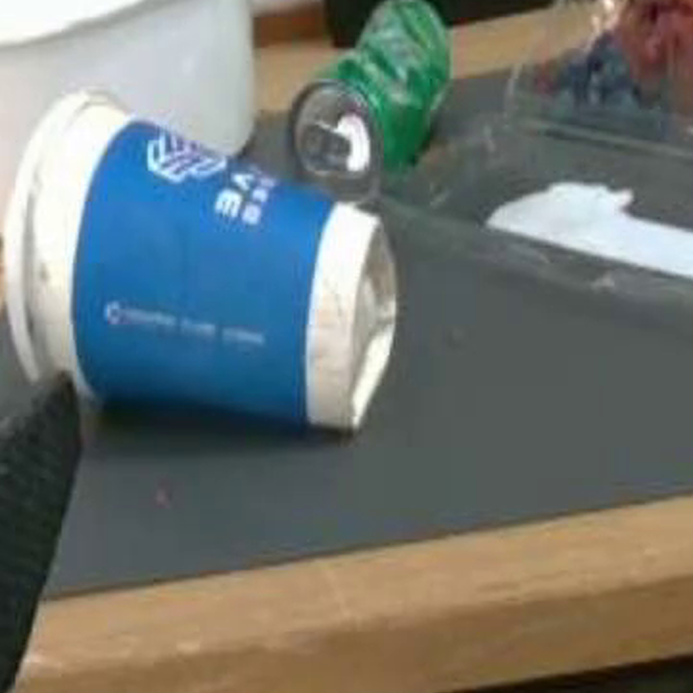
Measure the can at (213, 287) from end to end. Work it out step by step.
Actual size ≈ 13.5 cm
Endpoints: (8, 215), (389, 350)
Size in the image = √((389 − 8)² + (350 − 215)²) = 404 px
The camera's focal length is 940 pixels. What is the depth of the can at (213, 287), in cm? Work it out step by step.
Depth = focal length × actual size / size in the image = 940 × 13.5 / 404 = 31.4 cm
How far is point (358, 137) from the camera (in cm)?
45.3
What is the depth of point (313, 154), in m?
0.466
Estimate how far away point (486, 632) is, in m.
0.251
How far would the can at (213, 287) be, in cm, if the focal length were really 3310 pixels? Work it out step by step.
Depth = focal length × actual size / size in the image = 3310 × 13.5 / 404 = 110.6 cm
